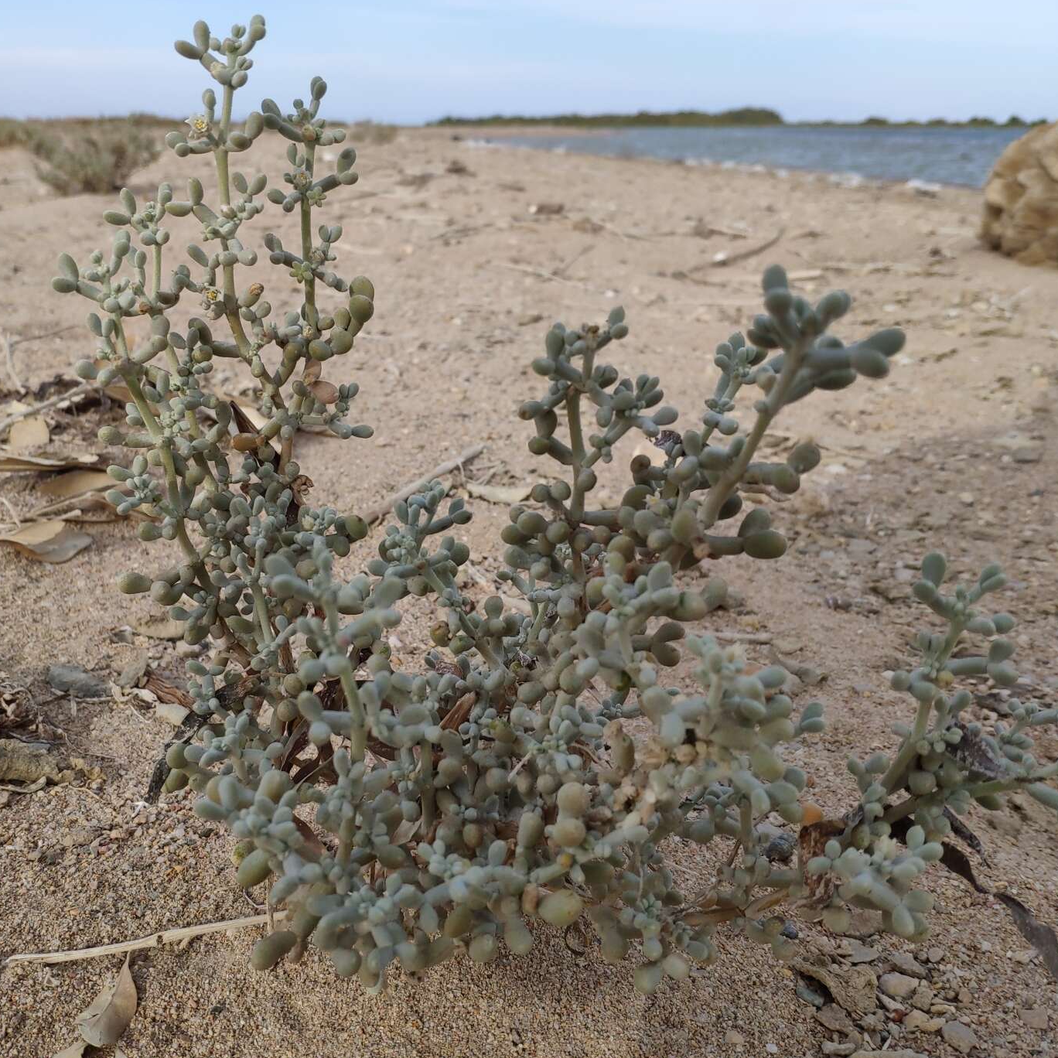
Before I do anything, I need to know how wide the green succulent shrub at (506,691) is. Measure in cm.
28.7 cm

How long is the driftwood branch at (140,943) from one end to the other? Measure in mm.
78 mm

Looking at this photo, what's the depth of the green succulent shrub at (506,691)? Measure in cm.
36.0 cm

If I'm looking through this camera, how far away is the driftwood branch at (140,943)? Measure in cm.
38.2 cm

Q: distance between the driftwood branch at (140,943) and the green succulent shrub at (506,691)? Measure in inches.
5.2 in

